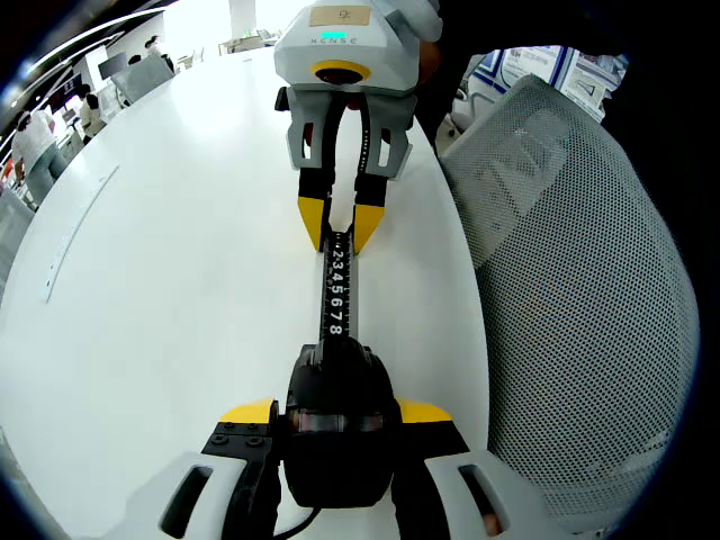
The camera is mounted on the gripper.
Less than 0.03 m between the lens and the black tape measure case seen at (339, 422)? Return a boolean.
false
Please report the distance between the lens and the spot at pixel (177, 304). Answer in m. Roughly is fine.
0.17 m
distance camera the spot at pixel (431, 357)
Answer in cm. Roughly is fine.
17 cm
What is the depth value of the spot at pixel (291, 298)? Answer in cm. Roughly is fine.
18 cm
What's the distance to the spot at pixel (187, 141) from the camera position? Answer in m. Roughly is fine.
0.28 m
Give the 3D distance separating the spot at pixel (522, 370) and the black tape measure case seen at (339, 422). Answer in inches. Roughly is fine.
7 in
